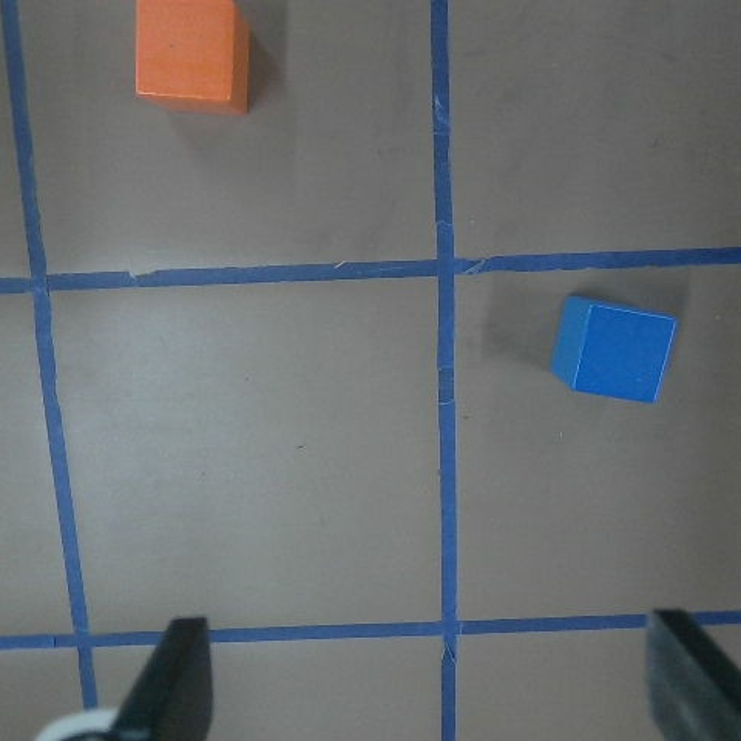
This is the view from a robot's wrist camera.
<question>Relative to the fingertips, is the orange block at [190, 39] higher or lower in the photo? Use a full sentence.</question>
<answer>In the photo, the orange block at [190, 39] appears higher than the fingertips.</answer>
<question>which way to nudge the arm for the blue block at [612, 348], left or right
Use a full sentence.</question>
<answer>From the hand's current position, the blue block at [612, 348] is to the right.</answer>
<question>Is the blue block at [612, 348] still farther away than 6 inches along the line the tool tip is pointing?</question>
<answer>Yes</answer>
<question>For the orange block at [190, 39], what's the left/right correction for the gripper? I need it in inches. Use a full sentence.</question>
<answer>With respect to the gripper tips, the lateral displacement of the orange block at [190, 39] is 4.1 inches left.</answer>
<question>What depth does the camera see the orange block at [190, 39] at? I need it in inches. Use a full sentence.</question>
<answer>The distance from the camera to the orange block at [190, 39] comes out to 14.2 inches.</answer>
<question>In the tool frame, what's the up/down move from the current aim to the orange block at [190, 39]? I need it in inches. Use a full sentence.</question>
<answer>For the arm to point straight at the orange block at [190, 39], its up/down shift in the gripper's own frame is 8.1 inches up.</answer>
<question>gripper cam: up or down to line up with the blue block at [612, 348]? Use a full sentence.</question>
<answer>In the gripper's camera frame, the direction toward the blue block at [612, 348] is up.</answer>
